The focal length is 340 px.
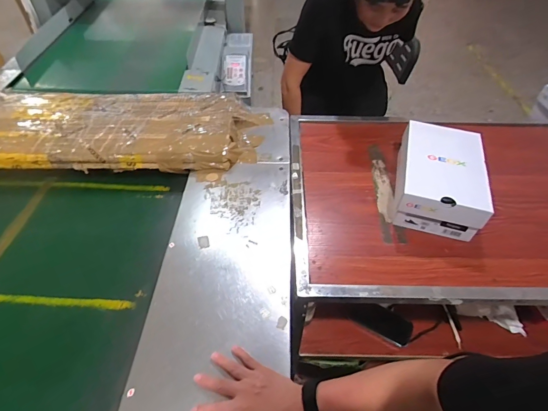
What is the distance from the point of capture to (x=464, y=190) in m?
0.718

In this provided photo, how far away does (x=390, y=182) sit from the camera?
0.854m

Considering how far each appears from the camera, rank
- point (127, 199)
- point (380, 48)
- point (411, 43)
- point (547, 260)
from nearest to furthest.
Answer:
point (547, 260), point (127, 199), point (380, 48), point (411, 43)

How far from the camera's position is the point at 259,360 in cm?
57.7

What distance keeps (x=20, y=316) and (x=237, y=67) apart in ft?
3.732

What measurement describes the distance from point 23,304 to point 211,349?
1.366 feet

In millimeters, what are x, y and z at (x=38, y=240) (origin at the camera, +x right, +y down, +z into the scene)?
(-553, 82, 791)

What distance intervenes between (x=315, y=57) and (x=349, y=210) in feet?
2.011

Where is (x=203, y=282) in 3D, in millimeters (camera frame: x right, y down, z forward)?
(-143, 155, 680)

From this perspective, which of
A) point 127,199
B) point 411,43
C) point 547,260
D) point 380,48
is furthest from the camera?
point 411,43

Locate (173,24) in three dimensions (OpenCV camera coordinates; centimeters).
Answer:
(-49.6, -89.9, 166.9)

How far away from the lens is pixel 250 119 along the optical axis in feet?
3.459

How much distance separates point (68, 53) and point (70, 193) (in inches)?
30.06

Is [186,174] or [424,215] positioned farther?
[186,174]

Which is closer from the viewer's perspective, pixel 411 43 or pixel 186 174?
pixel 186 174

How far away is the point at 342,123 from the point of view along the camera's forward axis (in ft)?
3.301

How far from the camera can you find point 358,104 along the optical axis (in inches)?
50.88

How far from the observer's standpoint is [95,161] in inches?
35.67

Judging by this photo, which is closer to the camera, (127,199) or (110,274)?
(110,274)

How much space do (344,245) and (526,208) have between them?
18.09 inches

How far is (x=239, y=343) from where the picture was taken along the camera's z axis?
23.51 inches

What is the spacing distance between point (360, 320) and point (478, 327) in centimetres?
33.0

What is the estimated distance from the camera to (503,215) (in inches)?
30.67
